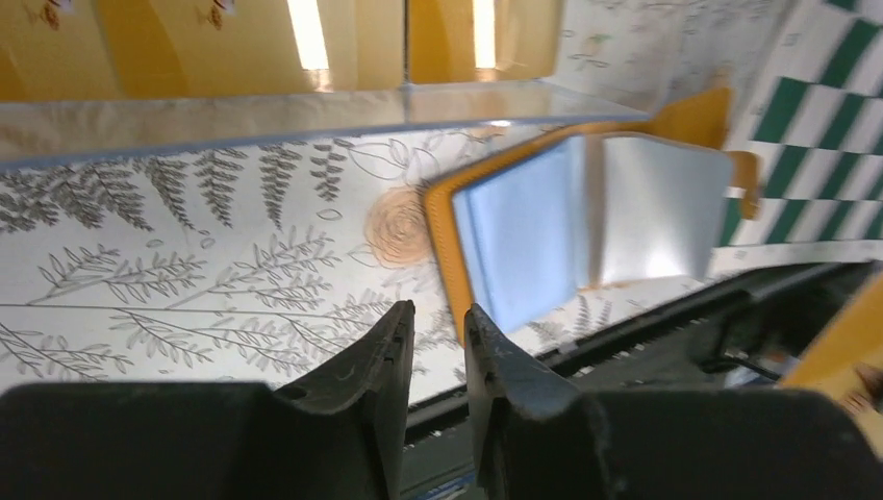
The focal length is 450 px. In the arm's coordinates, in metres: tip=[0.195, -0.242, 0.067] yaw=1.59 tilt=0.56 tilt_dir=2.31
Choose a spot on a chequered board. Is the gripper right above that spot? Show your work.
Chequered board: pixel (810, 124)
Spot straight below the gripper: (381, 236)
Error right in the image ~ 0.290 m
Error up in the image ~ 0.022 m
Image right, in the arm's axes = (cos(yaw), sin(yaw)) = (cos(1.59), sin(1.59)) = (-0.019, 1.000)
Image up, in the arm's axes = (-sin(yaw), cos(yaw)) = (-1.000, -0.019)
Move = error right * image right + error up * image up = 0.290 * (-0.019, 1.000) + 0.022 * (-1.000, -0.019) = (-0.028, 0.290) m
Target = tip + move = (0.195, -0.242) + (-0.028, 0.290) = (0.167, 0.048) m
Distance to move = sqrt((-0.028)**2 + 0.290**2) = 0.291 m
Lined up (within 0.02 m)? 0.291 >= 0.02, so no
